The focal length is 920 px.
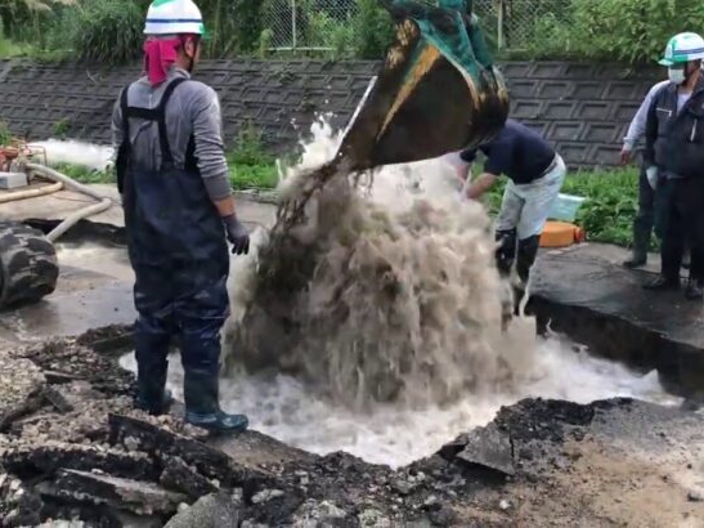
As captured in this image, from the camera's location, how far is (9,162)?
11.4 m

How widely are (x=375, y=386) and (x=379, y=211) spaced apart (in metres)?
0.98

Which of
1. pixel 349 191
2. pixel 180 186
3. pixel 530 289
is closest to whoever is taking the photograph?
pixel 180 186

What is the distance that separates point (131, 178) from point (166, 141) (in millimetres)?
310

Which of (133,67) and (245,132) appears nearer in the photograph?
(245,132)

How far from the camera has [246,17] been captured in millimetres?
16408

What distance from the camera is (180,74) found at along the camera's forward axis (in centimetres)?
417

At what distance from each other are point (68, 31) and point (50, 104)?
1.94m

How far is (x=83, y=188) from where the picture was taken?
34.3ft

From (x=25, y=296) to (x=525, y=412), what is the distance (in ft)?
12.4

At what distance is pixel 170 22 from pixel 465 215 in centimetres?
220

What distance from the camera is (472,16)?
4.51 metres

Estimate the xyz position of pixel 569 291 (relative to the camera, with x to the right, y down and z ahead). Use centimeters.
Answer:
(160, 20, 677)

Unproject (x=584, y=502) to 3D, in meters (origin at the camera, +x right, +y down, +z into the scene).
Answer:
(0.95, 0.97, 3.76)

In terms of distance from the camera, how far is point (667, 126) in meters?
6.57

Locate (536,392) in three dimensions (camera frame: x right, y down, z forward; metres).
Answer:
(1.08, 0.75, 5.41)

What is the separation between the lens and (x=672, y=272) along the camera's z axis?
6.79 meters

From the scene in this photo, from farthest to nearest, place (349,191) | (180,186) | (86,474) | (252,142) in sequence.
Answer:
(252,142)
(349,191)
(180,186)
(86,474)

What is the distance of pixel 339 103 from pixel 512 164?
752 centimetres

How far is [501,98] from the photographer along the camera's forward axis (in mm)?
4497

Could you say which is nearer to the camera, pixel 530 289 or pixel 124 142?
pixel 124 142

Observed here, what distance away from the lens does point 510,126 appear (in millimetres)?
6042

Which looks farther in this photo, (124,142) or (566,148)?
(566,148)
